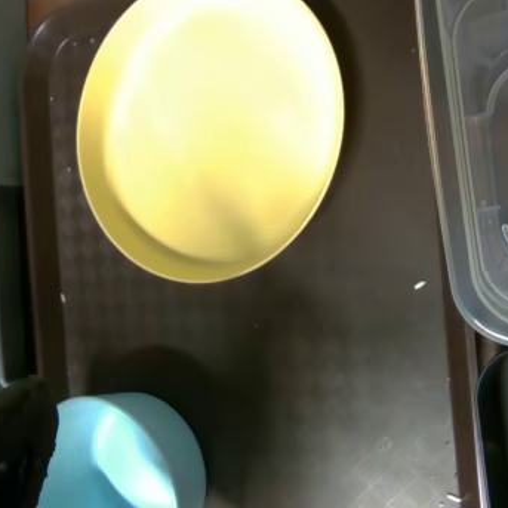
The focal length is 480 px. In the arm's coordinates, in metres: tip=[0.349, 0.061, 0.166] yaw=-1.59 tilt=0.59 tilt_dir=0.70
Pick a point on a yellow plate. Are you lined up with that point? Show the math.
Yellow plate: at (209, 122)
Where the gripper would land: (416, 309)
Gap right in the image ≈ -0.126 m
Gap up in the image ≈ 0.109 m
Image right, in the arm's axes = (cos(yaw), sin(yaw)) = (cos(-1.59), sin(-1.59)) = (-0.019, -1.000)
Image up, in the arm's axes = (-sin(yaw), cos(yaw)) = (1.000, -0.019)
Move = gap right × image right + gap up × image up = -0.126 × (-0.019, -1.000) + 0.109 × (1.000, -0.019) = (0.111, 0.124) m
Goal = tip + move = (0.349, 0.061) + (0.111, 0.124) = (0.460, 0.185) m
Distance to move = √(0.111² + 0.124²) = 0.166 m
Lined up (within 0.02 m)? 0.166 ≥ 0.02, so no
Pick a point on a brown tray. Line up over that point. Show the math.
Brown tray: at (292, 353)
Where the gripper would land: (416, 309)
Gap right in the image ≈ -0.071 m
Gap up in the image ≈ -0.031 m
Image right, in the arm's axes = (cos(yaw), sin(yaw)) = (cos(-1.59), sin(-1.59)) = (-0.019, -1.000)
Image up, in the arm's axes = (-sin(yaw), cos(yaw)) = (1.000, -0.019)
Move = gap right × image right + gap up × image up = -0.071 × (-0.019, -1.000) + (-0.031) × (1.000, -0.019) = (-0.030, 0.072) m
Goal = tip + move = (0.349, 0.061) + (-0.030, 0.072) = (0.319, 0.133) m
Distance to move = √((-0.030)² + 0.072²) = 0.078 m
Already lined up (within 0.02 m)? 0.078 ≥ 0.02, so no
